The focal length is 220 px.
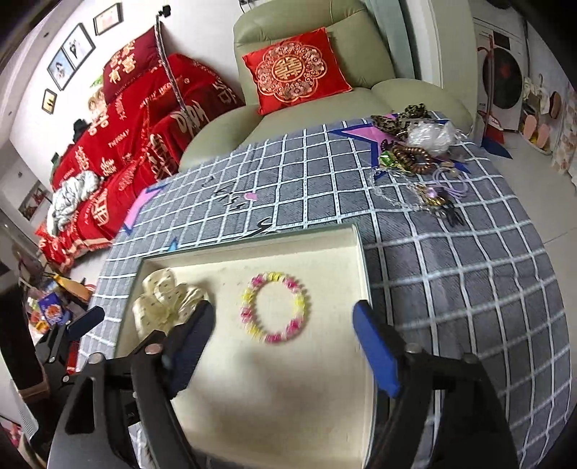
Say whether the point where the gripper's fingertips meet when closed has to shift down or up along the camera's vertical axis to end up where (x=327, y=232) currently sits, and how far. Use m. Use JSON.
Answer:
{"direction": "up", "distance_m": 0.049}

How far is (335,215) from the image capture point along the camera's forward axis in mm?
250

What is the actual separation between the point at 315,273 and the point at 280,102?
848 millimetres

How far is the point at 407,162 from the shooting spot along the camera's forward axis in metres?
0.244

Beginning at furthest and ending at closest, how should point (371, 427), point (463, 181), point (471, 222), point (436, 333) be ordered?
point (463, 181), point (471, 222), point (436, 333), point (371, 427)

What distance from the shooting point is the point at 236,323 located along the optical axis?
210 millimetres

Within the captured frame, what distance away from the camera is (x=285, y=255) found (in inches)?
9.37

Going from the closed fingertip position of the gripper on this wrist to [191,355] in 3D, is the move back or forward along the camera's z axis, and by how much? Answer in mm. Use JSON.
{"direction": "back", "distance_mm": 48}

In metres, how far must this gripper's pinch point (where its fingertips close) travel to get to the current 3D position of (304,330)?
0.071

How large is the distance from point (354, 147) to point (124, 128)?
1.778 m

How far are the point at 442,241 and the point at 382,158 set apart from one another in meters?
0.137

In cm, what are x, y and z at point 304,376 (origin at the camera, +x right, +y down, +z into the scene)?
(1.8, 10.9, 16.2)

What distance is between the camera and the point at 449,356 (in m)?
0.127

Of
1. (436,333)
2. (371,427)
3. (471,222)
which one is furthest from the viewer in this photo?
(471,222)

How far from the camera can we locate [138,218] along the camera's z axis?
43.9 cm

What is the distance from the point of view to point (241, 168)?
1.252 feet

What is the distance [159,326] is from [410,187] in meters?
0.332

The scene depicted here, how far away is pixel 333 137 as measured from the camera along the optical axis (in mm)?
348

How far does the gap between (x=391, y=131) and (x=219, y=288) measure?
0.330 m

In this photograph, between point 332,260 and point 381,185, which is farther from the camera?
point 381,185

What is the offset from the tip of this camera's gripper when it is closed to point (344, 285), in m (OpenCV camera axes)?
(0.056, 0.000, 0.069)

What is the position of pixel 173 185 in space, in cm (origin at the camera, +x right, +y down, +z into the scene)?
(-25.4, -14.2, 45.9)

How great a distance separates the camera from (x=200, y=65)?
1.087 metres

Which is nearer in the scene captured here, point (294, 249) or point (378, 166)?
point (294, 249)

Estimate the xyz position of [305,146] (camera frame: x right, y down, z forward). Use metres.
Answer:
(0.039, -0.174, 0.356)

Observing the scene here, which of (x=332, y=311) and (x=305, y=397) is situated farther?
(x=332, y=311)

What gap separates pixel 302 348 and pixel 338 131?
1.164ft
